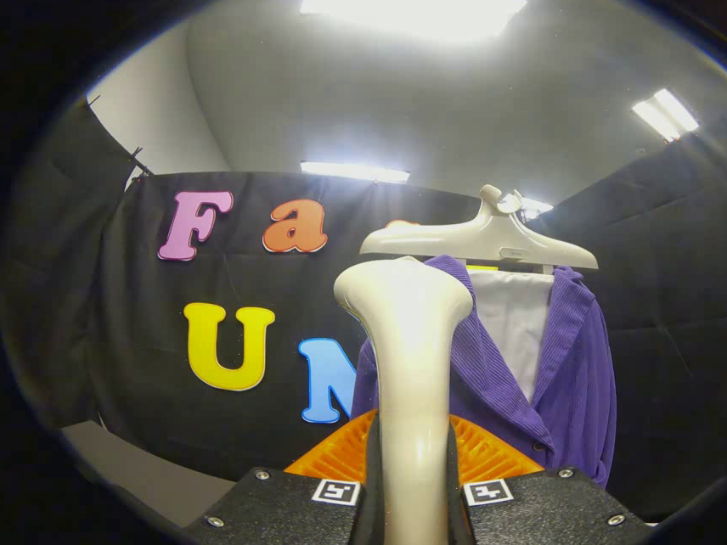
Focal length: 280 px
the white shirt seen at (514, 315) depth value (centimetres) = 29.8
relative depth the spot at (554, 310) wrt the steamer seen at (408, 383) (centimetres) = 16.9
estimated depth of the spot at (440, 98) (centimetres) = 158.7
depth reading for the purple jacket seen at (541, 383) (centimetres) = 24.5
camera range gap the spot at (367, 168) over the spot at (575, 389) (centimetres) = 245.1
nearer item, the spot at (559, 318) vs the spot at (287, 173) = spot at (559, 318)
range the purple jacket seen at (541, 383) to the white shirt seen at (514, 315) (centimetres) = 10.2
